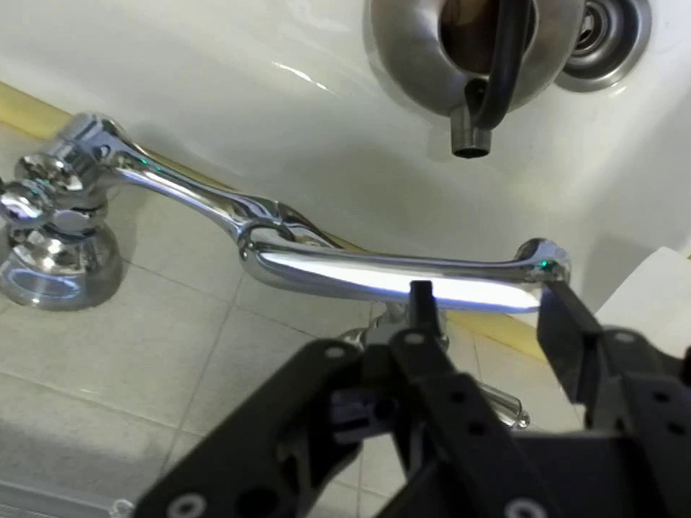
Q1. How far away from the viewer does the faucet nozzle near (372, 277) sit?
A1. Approximately 25.9 cm.

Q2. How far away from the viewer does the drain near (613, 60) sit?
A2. Approximately 51.7 cm.

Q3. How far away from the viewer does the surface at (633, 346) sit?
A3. Approximately 11.8 cm.

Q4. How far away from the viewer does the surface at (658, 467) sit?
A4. Approximately 7.4 cm.

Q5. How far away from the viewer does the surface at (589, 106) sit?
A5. Approximately 53.8 cm.

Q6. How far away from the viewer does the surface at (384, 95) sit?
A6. Approximately 55.4 cm.

